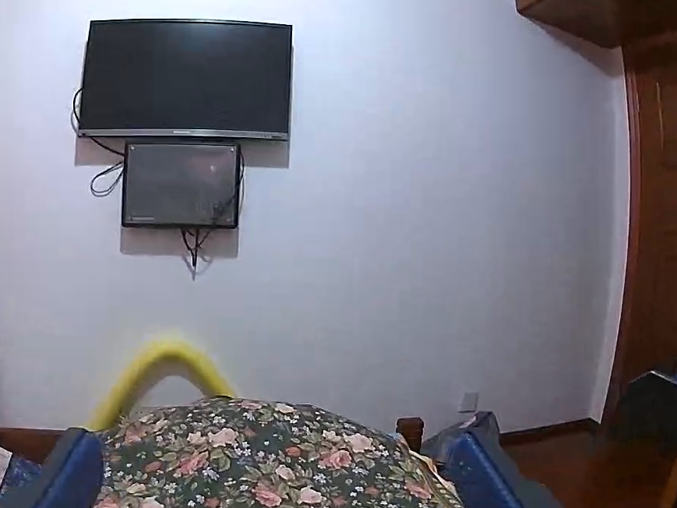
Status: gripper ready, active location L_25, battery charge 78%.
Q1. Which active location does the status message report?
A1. Location L_25.

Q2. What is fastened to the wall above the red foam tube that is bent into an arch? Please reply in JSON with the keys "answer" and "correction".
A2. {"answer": "Two dark rectangular panels, one above the other, are on the wall above the arched tube.", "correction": "The arched tube is yellow, not red."}

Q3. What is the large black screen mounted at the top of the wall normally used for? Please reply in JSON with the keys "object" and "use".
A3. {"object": "wall-mounted screen", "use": "displaying video or other visual content"}

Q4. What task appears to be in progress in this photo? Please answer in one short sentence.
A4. No specific task is evident, as the gripper appears to be holding nothing and simply faces a room with a floral-covered surface.

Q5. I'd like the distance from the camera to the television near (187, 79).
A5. Around 4.9 feet.

